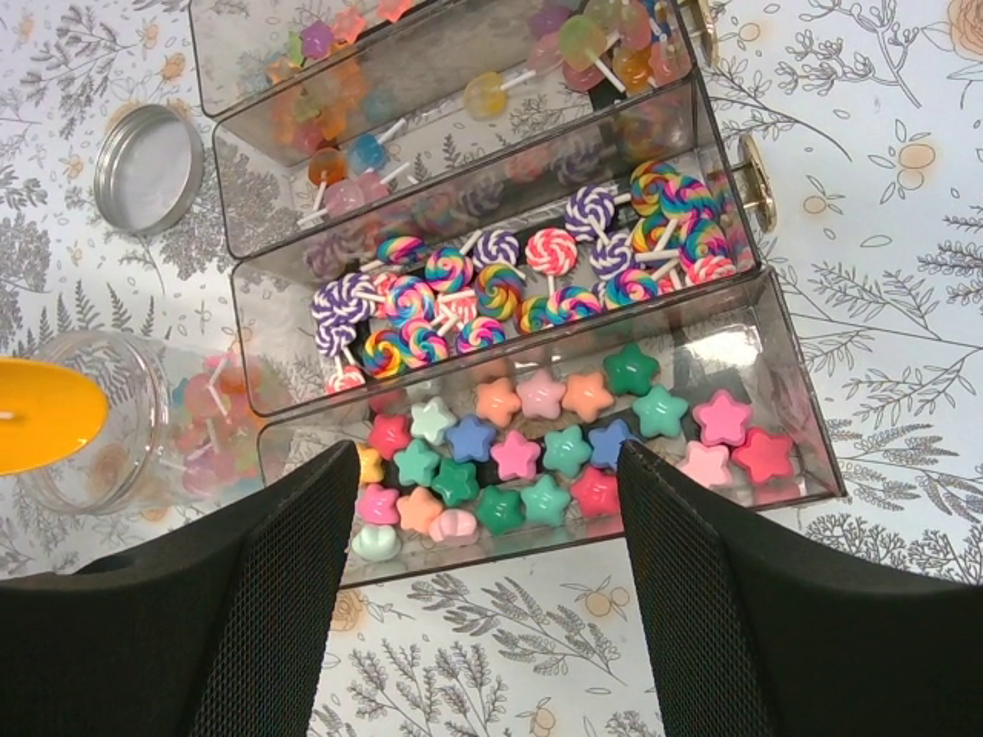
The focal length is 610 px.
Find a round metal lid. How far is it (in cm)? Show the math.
Location: (151, 157)
Edges: (120, 229), (177, 114)
Size in the image = √((177 - 120)² + (229 - 114)²) = 128 px
Physical size ≈ 8.7 cm
Distance from the camera = focal length × physical size / size in the image = 610 × 8.7 / 128 = 41.5 cm
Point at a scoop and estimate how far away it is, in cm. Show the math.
Location: (52, 407)
Edges: (54, 366), (54, 461)
Size in the image = 461 - 366 = 95 px
Physical size ≈ 4.2 cm
Distance from the camera = focal length × physical size / size in the image = 610 × 4.2 / 95 = 27.0 cm
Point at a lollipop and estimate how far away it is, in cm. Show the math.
Location: (550, 249)
Edges: (537, 234), (567, 273)
Size in the image = √((567 - 537)² + (273 - 234)²) = 49 px
Physical size ≈ 2.5 cm
Distance from the camera = focal length × physical size / size in the image = 610 × 2.5 / 49 = 31.1 cm
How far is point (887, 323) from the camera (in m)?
0.248
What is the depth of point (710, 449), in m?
0.253
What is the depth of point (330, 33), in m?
0.349
